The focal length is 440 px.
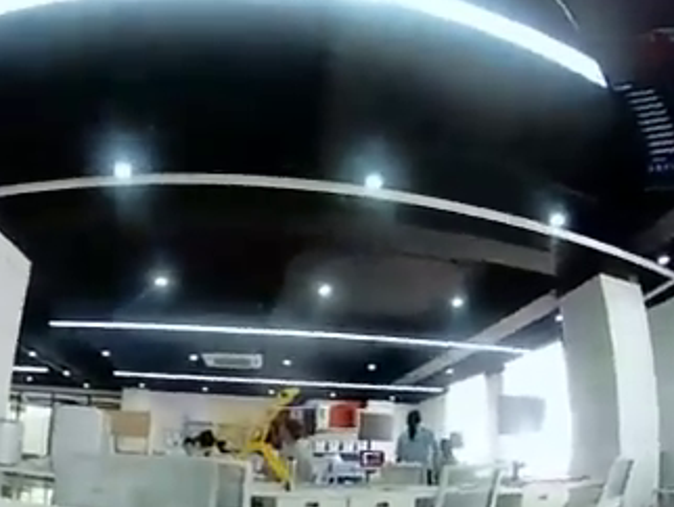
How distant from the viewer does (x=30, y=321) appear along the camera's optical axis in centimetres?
464.4

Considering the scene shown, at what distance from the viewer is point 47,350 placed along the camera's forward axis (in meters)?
4.581

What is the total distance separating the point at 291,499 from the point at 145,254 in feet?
9.382

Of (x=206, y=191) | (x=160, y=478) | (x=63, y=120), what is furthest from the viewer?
(x=206, y=191)

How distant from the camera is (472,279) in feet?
15.271

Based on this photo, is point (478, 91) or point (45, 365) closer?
point (478, 91)

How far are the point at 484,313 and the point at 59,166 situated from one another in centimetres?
490.4

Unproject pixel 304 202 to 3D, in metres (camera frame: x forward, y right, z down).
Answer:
(3.535, -0.245, -0.410)

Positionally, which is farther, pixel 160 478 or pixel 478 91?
pixel 478 91

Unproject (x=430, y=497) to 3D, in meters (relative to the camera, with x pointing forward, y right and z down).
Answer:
(2.377, 0.643, 1.416)

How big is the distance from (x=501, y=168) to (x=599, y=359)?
80.89 inches

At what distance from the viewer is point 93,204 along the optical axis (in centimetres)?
328.4

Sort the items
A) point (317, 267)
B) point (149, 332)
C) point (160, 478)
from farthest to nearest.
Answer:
1. point (149, 332)
2. point (317, 267)
3. point (160, 478)

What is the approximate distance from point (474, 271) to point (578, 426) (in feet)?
6.255

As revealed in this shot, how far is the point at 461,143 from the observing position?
117.10 inches

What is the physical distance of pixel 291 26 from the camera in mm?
2176

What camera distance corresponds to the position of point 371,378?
5.880 meters

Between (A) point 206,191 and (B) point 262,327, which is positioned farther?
(B) point 262,327

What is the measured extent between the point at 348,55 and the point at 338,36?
14.7cm

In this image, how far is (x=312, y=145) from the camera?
3029mm

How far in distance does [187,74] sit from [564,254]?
11.842 feet

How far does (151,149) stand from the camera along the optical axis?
290.7cm

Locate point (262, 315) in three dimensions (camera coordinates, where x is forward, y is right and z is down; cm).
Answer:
(535.7, -91.3, 76.1)
